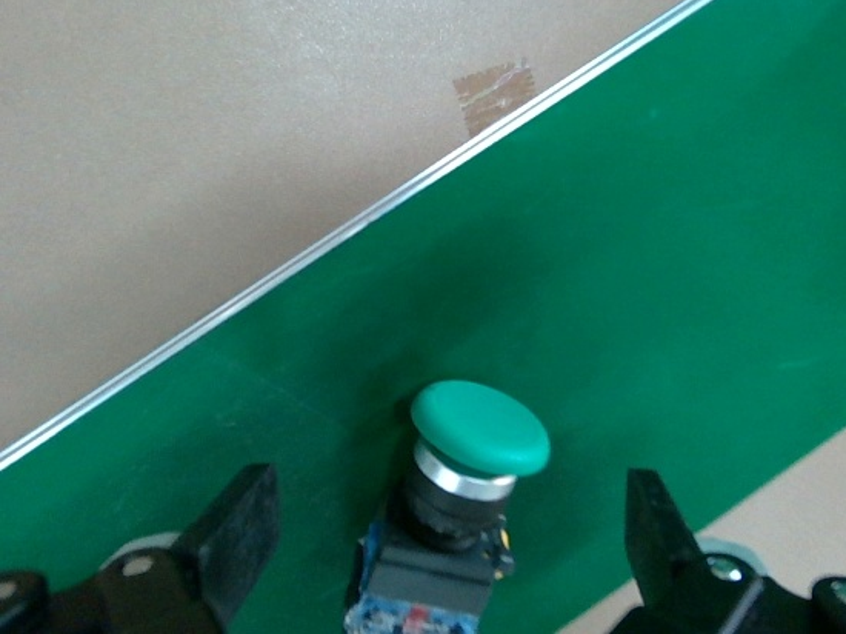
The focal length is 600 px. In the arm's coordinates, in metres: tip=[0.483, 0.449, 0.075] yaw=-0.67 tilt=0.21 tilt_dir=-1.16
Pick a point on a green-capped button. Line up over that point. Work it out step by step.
Green-capped button: pixel (483, 430)
Going straight down, the gripper lands at: (457, 484)
Gap right in the image ≈ 0.006 m
Gap up in the image ≈ 0.020 m
Image right, in the arm's axes = (cos(yaw), sin(yaw)) = (cos(-0.67), sin(-0.67)) = (0.784, -0.621)
Image up, in the arm's axes = (-sin(yaw), cos(yaw)) = (0.621, 0.784)
Move = gap right · image right + gap up · image up = 0.006 · (0.784, -0.621) + 0.020 · (0.621, 0.784) = (0.017, 0.012) m
Goal = tip + move = (0.483, 0.449) + (0.017, 0.012) = (0.500, 0.461) m
Distance to move = √(0.017² + 0.012²) = 0.021 m
Already lined up (within 0.02 m)? 0.021 ≥ 0.02, so no
